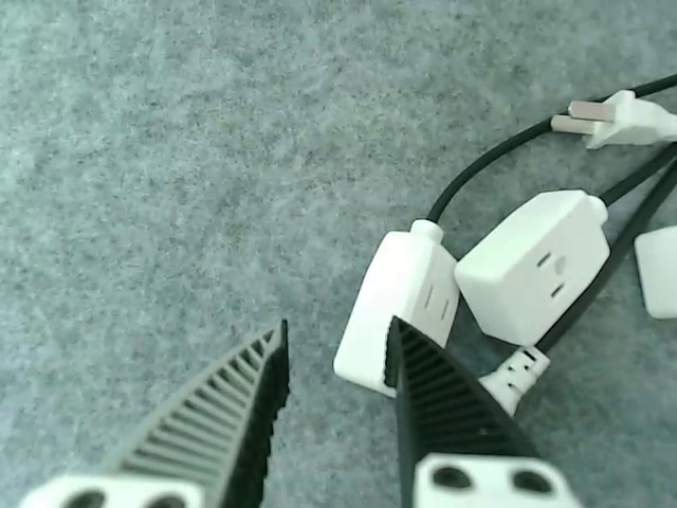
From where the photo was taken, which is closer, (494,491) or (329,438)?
(494,491)

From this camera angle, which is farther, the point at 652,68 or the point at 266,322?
the point at 652,68

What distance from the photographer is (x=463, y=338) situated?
0.172 metres

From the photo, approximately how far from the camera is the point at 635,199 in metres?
0.183

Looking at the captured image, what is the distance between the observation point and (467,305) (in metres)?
0.174

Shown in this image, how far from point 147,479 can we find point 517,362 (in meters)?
0.118

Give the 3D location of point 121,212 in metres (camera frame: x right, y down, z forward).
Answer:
(-0.081, -0.016, 0.179)

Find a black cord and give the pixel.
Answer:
(477, 165)

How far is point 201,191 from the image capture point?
0.594 feet

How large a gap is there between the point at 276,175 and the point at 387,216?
0.149 feet

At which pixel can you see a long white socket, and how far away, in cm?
(407, 296), 14.3 cm

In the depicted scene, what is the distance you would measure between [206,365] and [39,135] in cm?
11.0

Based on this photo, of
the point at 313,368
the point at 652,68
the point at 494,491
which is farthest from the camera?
the point at 652,68

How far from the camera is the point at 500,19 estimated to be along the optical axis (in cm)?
19.6

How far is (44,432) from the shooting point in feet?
0.542

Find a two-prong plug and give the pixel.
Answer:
(619, 114)

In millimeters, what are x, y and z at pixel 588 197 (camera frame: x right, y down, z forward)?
(82, -19, 155)

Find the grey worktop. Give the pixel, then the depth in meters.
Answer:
(159, 138), 0.185 meters

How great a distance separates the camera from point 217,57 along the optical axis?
191mm

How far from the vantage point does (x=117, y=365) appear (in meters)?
0.169

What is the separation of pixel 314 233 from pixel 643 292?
12.3cm

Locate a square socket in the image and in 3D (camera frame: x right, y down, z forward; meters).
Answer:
(534, 265), at (0.060, 0.003, 0.146)
